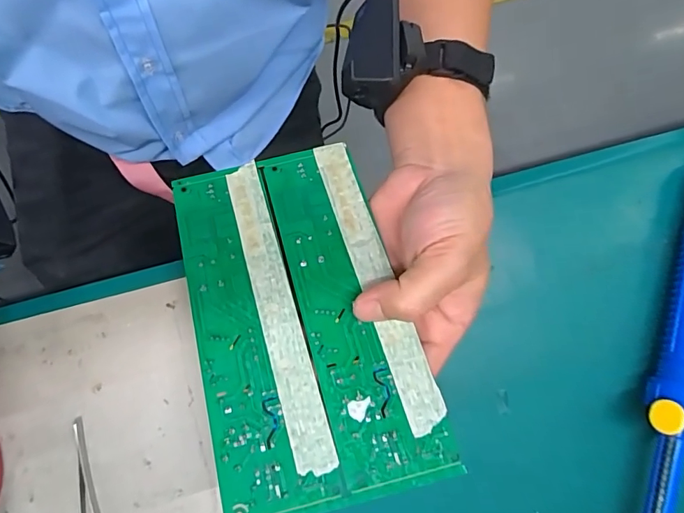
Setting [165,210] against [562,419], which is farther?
[165,210]

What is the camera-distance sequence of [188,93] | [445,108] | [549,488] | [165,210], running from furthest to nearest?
1. [165,210]
2. [188,93]
3. [549,488]
4. [445,108]

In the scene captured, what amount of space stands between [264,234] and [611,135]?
1586 millimetres

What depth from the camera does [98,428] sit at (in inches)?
10.51

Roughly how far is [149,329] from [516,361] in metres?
0.268

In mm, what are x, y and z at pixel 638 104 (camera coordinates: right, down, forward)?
(882, -463, 1493)

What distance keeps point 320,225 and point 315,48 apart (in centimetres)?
27.0

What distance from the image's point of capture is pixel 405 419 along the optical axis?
0.237 metres

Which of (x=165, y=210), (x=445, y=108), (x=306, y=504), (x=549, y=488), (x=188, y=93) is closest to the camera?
(x=306, y=504)

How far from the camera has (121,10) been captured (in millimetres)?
286

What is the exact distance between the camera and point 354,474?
0.227 metres

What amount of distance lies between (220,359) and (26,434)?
13.4cm

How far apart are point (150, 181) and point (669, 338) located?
0.437 meters

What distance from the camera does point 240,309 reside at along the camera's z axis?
253 millimetres

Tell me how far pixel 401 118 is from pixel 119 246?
0.329 meters

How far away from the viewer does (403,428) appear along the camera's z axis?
0.236 m

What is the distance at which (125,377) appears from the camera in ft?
0.895

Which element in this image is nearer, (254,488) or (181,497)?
(254,488)

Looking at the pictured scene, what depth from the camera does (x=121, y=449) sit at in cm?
26.8

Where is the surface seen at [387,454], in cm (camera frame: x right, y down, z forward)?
(2.0, 9.4, 23.1)

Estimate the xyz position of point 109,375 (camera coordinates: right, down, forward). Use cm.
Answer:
(-14.3, 7.3, 27.1)

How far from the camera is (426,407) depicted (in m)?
0.240

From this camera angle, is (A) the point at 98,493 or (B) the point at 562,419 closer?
(A) the point at 98,493
